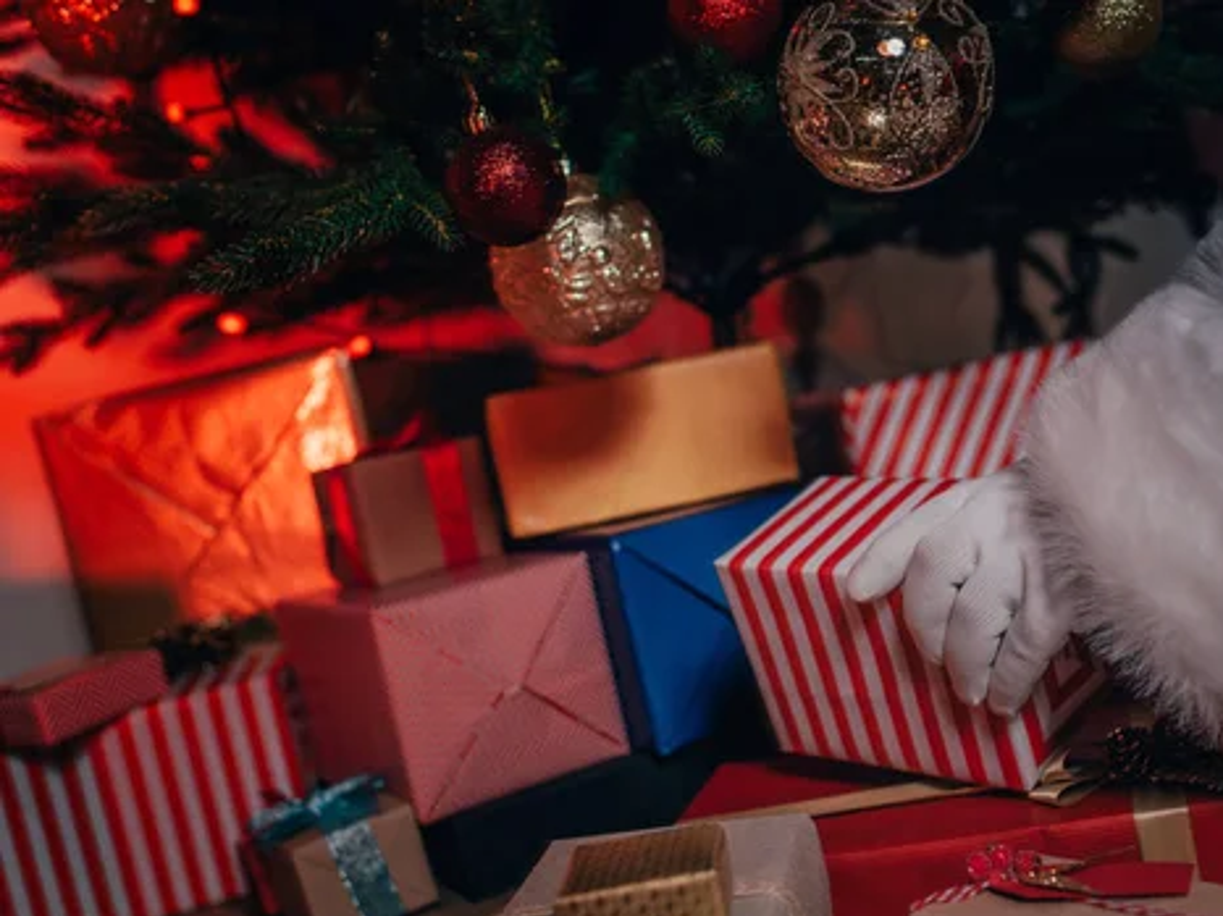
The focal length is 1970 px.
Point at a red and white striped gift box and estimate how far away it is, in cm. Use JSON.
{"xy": [872, 652], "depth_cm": 100.6}
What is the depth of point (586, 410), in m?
1.211
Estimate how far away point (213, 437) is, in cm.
131.9
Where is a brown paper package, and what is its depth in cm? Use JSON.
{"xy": [641, 442], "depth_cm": 122.0}
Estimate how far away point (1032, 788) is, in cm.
97.9
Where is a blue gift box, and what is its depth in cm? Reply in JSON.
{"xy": [673, 618], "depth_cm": 117.2}
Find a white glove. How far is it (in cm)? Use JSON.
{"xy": [972, 589], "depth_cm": 92.6}
